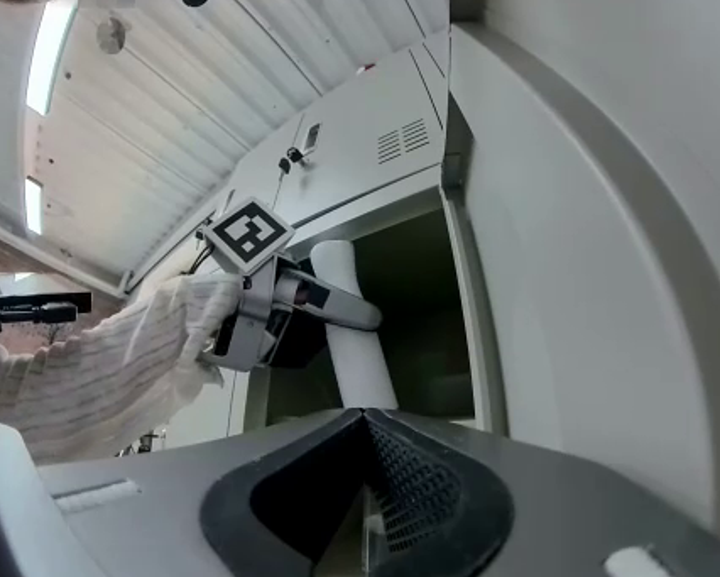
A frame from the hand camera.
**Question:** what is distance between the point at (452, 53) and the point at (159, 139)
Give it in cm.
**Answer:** 239.8 cm

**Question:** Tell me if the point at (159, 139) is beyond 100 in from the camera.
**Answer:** nope

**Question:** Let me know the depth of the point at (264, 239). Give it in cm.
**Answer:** 22.6 cm

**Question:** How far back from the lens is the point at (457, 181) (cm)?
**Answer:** 21.8 cm

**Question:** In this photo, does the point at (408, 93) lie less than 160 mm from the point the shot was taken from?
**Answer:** nope

